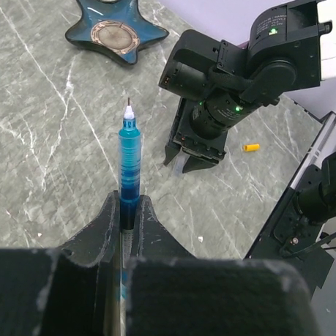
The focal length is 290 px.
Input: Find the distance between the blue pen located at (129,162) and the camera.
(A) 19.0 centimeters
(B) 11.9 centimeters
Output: B
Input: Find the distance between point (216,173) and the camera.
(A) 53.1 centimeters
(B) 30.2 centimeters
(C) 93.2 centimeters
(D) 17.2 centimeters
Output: A
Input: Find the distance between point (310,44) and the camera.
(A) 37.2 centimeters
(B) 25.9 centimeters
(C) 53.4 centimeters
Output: B
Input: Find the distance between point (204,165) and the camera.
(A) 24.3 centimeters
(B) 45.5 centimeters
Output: B
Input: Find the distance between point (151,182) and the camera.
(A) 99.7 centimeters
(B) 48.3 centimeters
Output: B
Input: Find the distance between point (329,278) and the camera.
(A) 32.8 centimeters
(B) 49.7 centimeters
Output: B
